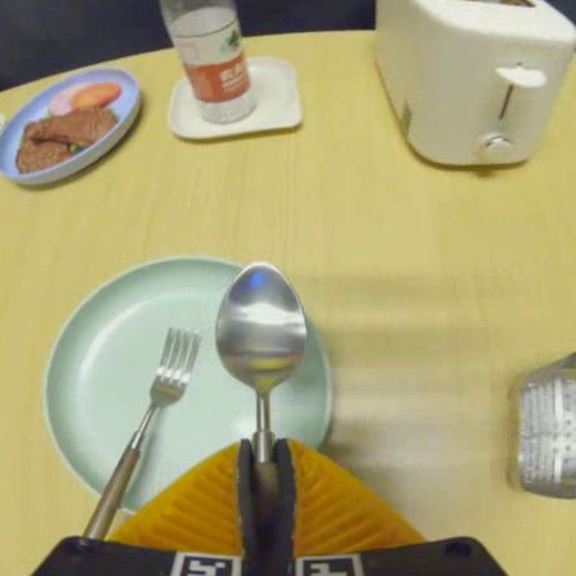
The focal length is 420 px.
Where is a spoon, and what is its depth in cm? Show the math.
Location: (259, 315)
Endpoints: (231, 373), (305, 348)
Size in pixels = √((305 − 231)² + (373 − 348)²) = 78 px
Actual size ≈ 3.1 cm
Depth = focal length × actual size ÷ size in pixels = 420 × 3.1 ÷ 78 = 16.7 cm
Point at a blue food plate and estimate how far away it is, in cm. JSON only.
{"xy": [99, 76], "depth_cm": 46.4}
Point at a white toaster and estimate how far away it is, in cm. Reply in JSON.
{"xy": [472, 53], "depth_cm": 22.4}
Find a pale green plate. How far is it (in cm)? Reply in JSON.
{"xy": [163, 295], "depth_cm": 30.4}
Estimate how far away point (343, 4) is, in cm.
52.7
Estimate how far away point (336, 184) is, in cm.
35.6
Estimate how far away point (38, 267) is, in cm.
34.5
